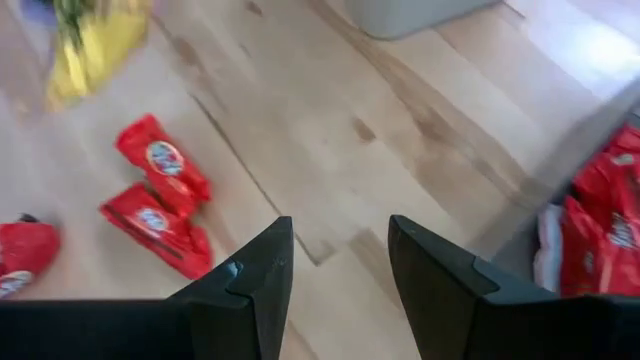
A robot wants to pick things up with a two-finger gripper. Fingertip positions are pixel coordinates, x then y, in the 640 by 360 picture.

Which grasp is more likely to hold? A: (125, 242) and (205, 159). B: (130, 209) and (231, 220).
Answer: A

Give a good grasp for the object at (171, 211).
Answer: [[116, 243], [211, 158]]

